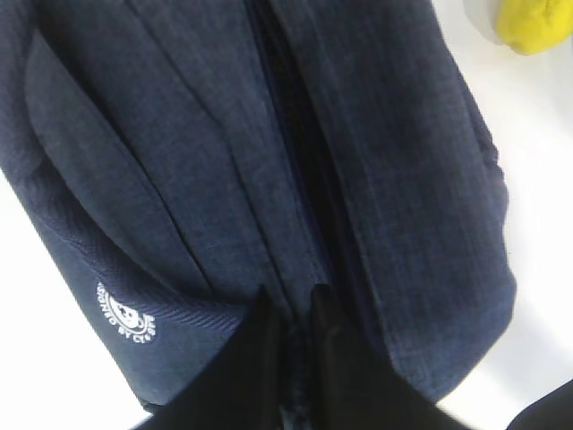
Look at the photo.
Quick check: how far is the point at x=520, y=110 from the point at x=373, y=414 in metres? Leave out the unit.
Answer: 0.289
Quick check: how far is the point at x=511, y=374 from the point at x=472, y=21 in metres? Leave out the unit.
Answer: 0.252
Quick check: how far is the point at x=93, y=339 from the point at x=6, y=311 in metres? Leave out the unit.
Answer: 0.061
please estimate depth for the point at x=237, y=382
In metres, please. Leave out the unit.
Answer: 0.074
what is distance of the point at x=520, y=110 to the camera
In metres, please. Leave out the unit.
Answer: 0.298
